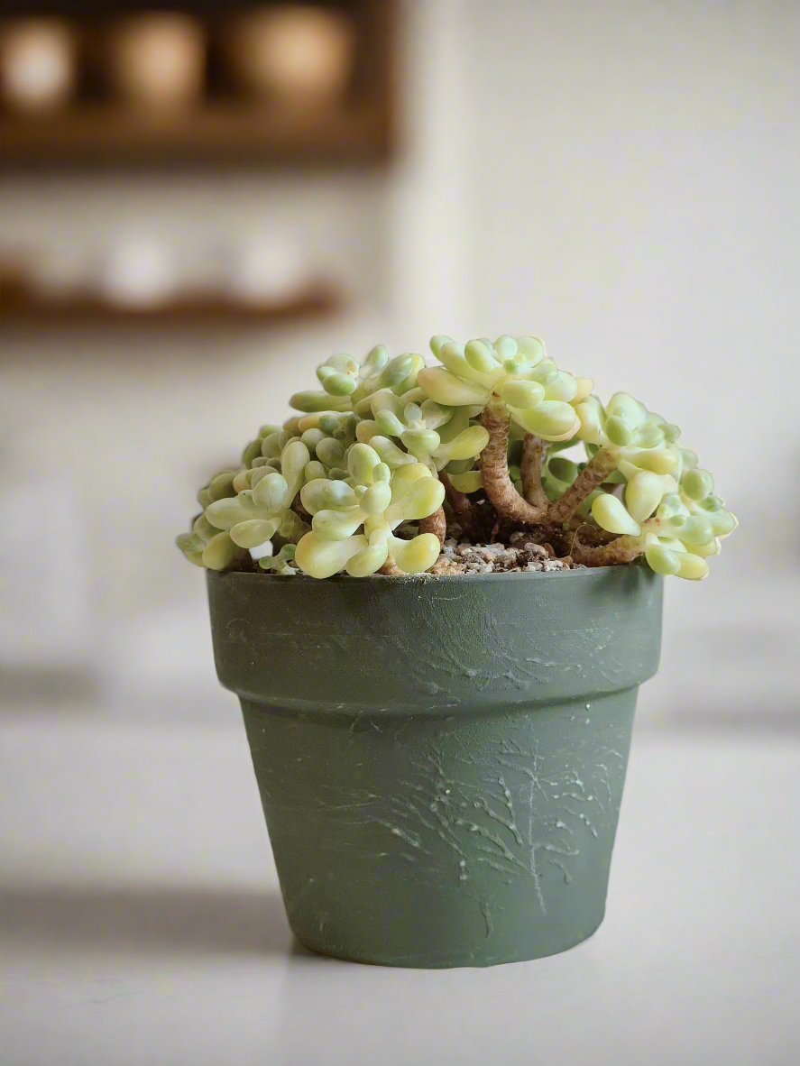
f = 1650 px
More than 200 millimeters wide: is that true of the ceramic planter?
No.
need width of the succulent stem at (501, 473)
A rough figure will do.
6 millimeters.
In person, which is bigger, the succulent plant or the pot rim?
The succulent plant.
